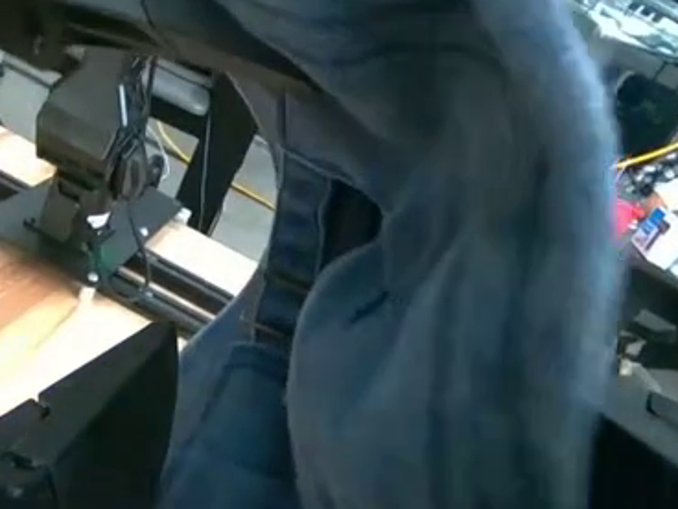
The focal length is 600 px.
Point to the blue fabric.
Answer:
(448,277)

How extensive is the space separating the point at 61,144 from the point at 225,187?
1.704 ft

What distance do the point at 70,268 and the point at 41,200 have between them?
9.4 cm

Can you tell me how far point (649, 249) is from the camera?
2.03m

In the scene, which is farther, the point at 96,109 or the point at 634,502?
the point at 96,109

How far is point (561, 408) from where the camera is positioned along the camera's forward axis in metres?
0.07

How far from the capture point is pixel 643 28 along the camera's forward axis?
3.26 meters

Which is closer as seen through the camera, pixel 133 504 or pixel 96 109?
pixel 133 504

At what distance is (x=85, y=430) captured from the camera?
62 mm

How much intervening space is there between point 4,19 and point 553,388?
12.8 centimetres

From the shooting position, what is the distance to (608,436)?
7.2 cm

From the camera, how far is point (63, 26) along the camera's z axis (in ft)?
0.42

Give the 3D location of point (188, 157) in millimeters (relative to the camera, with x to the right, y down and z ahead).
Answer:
(-249, -160, 963)

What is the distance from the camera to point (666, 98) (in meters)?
3.31

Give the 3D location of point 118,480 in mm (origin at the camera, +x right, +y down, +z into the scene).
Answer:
(-28, 28, 72)

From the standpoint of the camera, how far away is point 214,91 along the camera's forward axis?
89.3cm

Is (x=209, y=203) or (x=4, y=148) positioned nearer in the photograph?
(x=4, y=148)

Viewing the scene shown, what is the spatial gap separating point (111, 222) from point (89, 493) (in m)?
0.54
